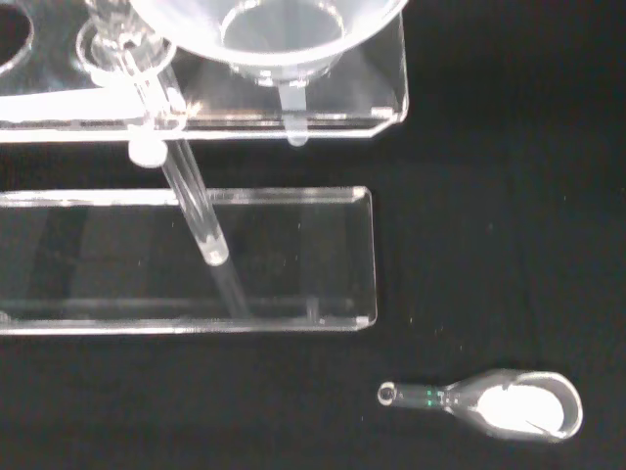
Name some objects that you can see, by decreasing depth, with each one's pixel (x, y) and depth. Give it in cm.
1. clear funnel: [503, 403]; 32.6 cm
2. clear acrylic rack: [159, 76]; 20.9 cm
3. clear funnel: [286, 45]; 20.2 cm

